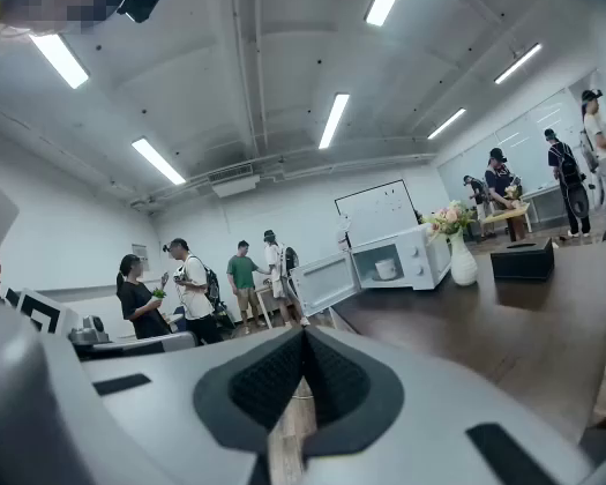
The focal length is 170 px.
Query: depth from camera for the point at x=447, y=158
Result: 3915 mm
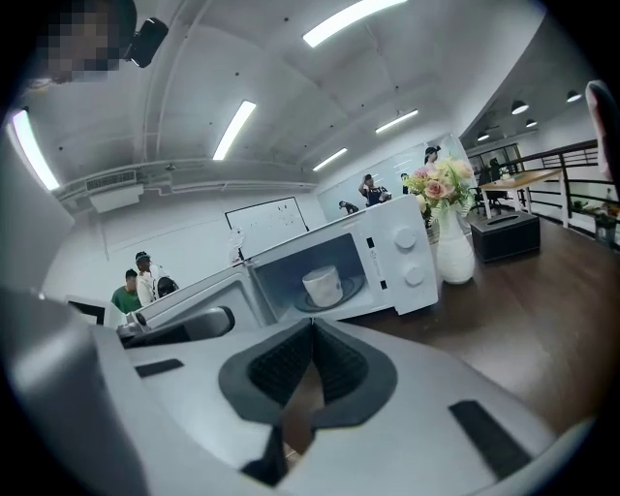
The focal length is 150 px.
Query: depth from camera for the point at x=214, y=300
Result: 278 mm
